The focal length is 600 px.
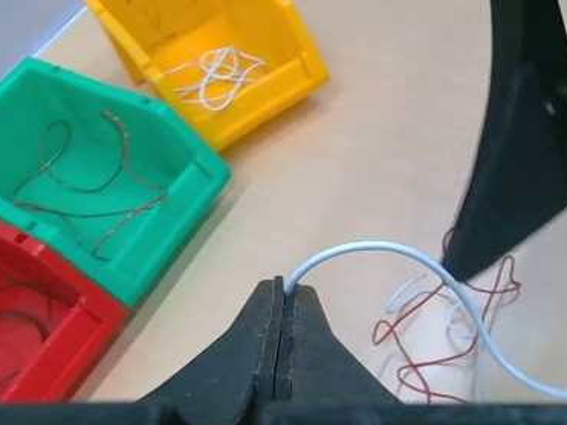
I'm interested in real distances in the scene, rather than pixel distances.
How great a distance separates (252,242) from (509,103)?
0.821 ft

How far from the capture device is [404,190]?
1.398 ft

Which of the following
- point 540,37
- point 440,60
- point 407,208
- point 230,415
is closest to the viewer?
point 230,415

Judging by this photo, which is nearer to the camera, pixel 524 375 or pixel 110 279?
pixel 524 375

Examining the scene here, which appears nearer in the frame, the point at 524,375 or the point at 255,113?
the point at 524,375

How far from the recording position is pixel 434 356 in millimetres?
352

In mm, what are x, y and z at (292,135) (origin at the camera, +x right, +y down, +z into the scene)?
(8, -61, 477)

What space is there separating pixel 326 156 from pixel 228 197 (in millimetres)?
81

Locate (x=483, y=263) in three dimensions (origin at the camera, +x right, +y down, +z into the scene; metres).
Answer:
(0.078, 0.020, 0.230)

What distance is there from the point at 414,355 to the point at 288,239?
4.77 inches

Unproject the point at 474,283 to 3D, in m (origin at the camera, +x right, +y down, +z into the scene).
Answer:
(0.122, 0.045, 0.375)

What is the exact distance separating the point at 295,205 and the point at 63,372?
189 mm

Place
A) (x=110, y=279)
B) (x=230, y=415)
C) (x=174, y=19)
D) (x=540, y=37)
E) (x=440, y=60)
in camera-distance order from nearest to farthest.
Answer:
(x=230, y=415) → (x=540, y=37) → (x=110, y=279) → (x=440, y=60) → (x=174, y=19)

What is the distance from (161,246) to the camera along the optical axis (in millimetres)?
396

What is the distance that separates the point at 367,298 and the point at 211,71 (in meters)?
0.251

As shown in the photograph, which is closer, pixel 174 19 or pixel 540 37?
pixel 540 37

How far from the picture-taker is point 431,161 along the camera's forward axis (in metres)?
0.436

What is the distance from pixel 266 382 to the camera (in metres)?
0.085

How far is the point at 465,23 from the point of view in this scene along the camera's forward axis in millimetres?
513

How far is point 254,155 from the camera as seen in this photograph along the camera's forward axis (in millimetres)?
473

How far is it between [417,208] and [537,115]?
0.689 feet

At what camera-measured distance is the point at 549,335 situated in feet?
1.134

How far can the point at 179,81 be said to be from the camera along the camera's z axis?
0.528m
